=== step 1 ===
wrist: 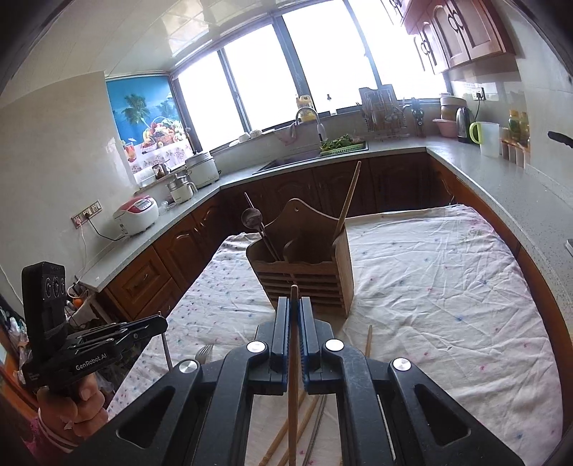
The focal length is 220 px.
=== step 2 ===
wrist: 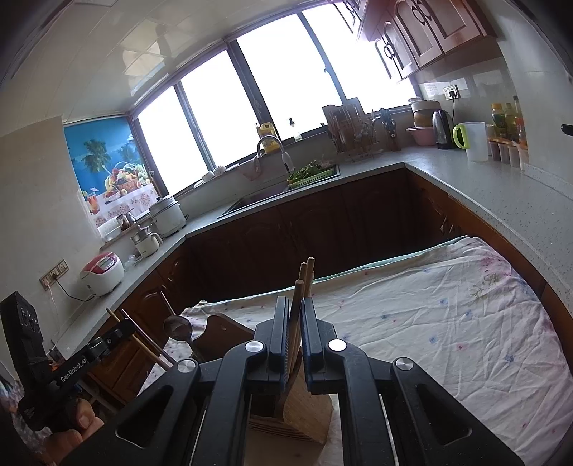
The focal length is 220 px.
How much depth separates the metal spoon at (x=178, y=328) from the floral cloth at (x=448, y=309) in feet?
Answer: 0.2 ft
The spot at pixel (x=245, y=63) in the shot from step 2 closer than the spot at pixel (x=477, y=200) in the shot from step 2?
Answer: No
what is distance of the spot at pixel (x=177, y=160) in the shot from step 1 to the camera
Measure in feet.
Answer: 6.4 ft
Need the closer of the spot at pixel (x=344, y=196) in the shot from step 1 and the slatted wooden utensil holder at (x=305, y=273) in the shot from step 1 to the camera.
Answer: The slatted wooden utensil holder at (x=305, y=273) in the shot from step 1
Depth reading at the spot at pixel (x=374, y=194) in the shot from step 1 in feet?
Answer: 4.1 ft
